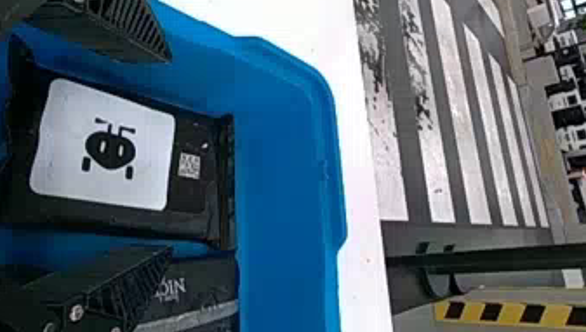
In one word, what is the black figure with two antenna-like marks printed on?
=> Label
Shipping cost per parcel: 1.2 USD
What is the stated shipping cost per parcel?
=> The stated shipping cost is 1.2 USD per parcel.
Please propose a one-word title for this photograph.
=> Packages
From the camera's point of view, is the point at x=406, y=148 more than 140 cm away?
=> Yep
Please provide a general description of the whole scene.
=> A blue plastic bin holds dark packages, one of which bears a white label with a black cartoon-like figure. Black ribbed gripper fingers reach in from the left. To the right are a white surface, a floor with broad white stripes, and a yellow and black striped marking.
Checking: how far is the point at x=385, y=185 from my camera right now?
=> 200.8 cm
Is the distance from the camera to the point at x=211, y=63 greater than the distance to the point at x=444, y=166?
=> Nope
